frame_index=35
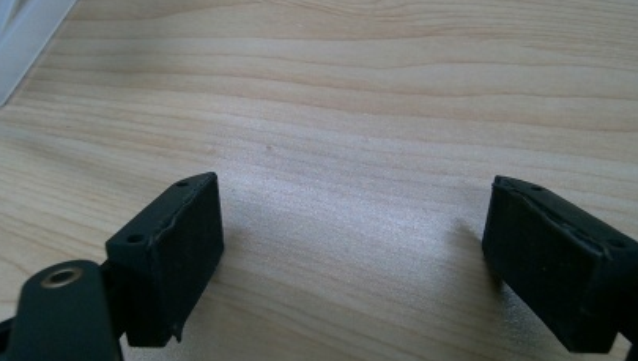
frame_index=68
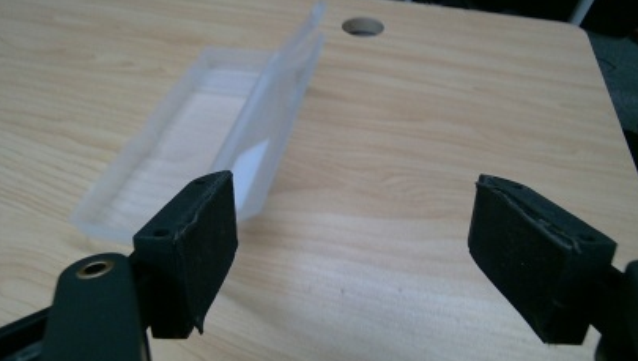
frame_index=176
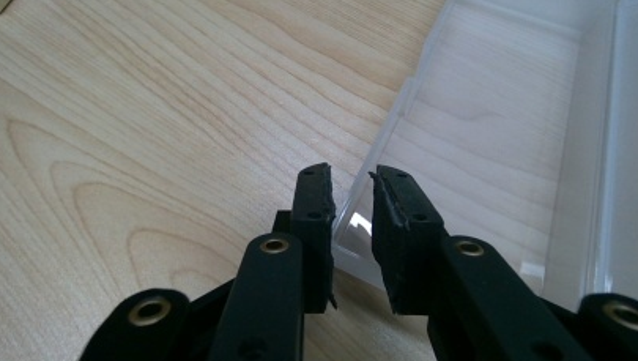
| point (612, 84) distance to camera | 15 centimetres |
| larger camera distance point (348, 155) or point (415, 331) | point (348, 155) |
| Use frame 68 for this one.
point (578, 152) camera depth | 26 centimetres |
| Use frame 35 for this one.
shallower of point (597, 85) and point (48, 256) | point (48, 256) |
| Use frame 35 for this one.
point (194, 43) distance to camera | 14 centimetres |
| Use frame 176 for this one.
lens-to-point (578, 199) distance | 12 centimetres |
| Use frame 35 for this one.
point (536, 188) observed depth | 8 centimetres |
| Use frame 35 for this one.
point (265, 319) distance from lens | 9 centimetres |
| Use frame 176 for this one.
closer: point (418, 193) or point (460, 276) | point (460, 276) |
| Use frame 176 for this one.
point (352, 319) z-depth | 10 centimetres |
